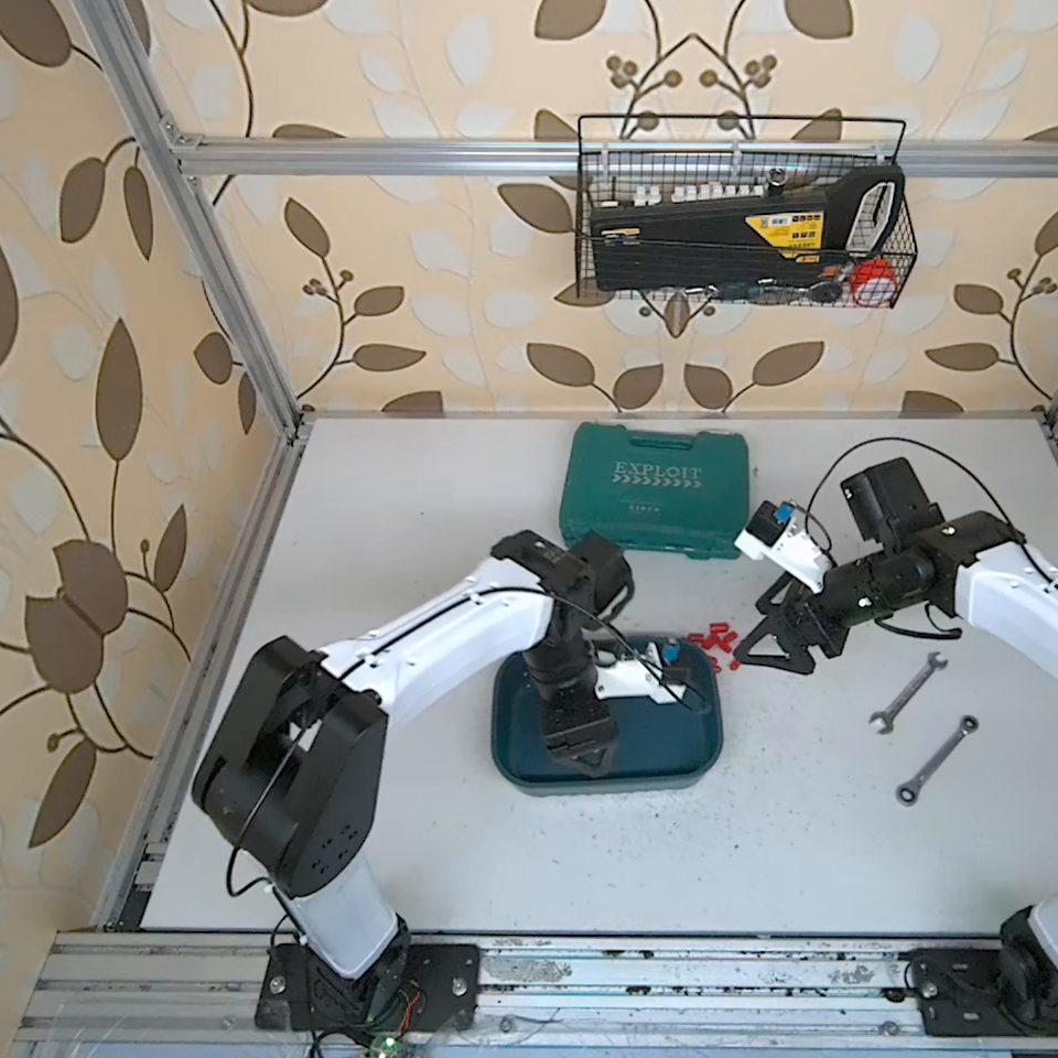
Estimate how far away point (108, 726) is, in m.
0.867
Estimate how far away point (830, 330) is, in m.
1.148
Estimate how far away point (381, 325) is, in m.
1.140
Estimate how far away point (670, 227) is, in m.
0.843
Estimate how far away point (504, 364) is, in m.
1.196
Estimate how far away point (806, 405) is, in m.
1.251
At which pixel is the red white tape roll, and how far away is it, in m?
(874, 280), 0.875 m
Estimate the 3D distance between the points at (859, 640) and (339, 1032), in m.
0.586
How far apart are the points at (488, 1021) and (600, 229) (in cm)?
76.6
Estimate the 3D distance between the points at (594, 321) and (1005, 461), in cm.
62.4
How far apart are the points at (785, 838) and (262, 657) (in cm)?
59.0
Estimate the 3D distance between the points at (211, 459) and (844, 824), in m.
0.899
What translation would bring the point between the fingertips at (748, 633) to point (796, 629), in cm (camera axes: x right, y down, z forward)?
3.0, -1.8, -8.9
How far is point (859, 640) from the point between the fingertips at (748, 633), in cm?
11.7
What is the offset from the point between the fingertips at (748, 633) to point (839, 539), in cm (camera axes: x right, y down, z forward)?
7.1, -10.0, -8.2
